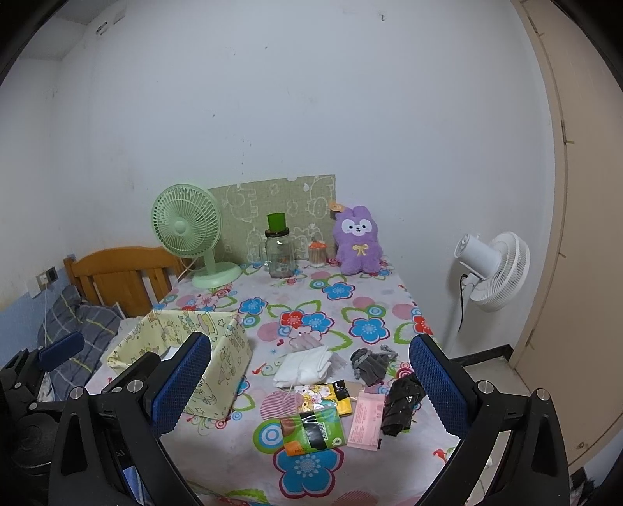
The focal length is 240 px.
<question>Need depth of the grey cloth at pixel <370, 362> from the camera.
1) 13.5 in
2) 21.8 in</question>
<answer>1</answer>
<question>Depth of the pink packet at pixel <366, 420> from the viewer?
1) 7.1 in
2) 10.5 in</question>
<answer>2</answer>
<question>What's the depth of the folded white cloth at pixel <304, 366> in this frame?
1) 12.7 in
2) 26.4 in
3) 6.1 in
4) 2.9 in</question>
<answer>1</answer>
<question>From the camera, how far is the green-orange tissue pack at pixel <314, 429>?
1) 9.5 in
2) 42.9 in
3) 15.7 in
4) 25.9 in</question>
<answer>1</answer>
<question>At what distance from the camera does pixel <137, 389> appear?
1) 2.4 in
2) 1.2 in
3) 1.7 in</question>
<answer>1</answer>
<question>What is the direct line distance between the yellow cartoon pack at pixel <323, 393> and the pink packet at pixel <366, 420>?
1) 1.5 in
2) 2.8 in</question>
<answer>2</answer>
<question>How far does the black cloth at pixel <401, 401> lie from the point of view of this shot?
1) 10.3 in
2) 4.1 in
3) 16.3 in
4) 6.5 in</question>
<answer>1</answer>
<question>What margin of depth does pixel <224, 459> have over pixel <147, 370>?
1) 4.5 in
2) 2.6 in</question>
<answer>1</answer>
